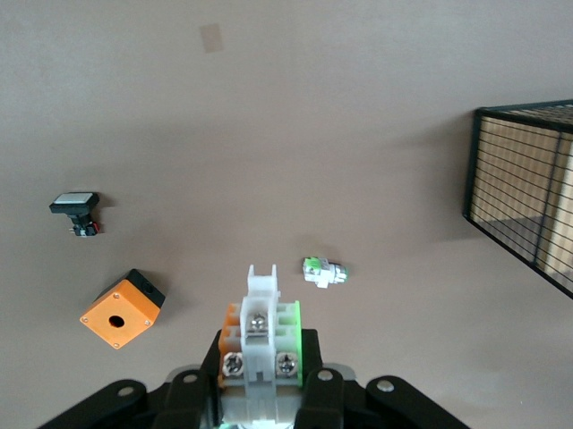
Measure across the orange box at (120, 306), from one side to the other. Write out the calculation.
True span ≈ 7.8 cm
Opposite edges: (105, 291), (145, 331)
Span in the image = √((145 − 105)² + (331 − 291)²) = 57 px
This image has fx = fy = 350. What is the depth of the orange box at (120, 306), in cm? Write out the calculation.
Distance = focal length × true span / span in the image = 350 × 7.8 / 57 = 47.9 cm
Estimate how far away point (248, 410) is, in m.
0.122
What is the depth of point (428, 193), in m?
0.498
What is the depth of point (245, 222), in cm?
50.6
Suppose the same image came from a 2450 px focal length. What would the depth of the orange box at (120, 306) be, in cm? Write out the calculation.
Distance = focal length × true span / span in the image = 2450 × 7.8 / 57 = 335.3 cm
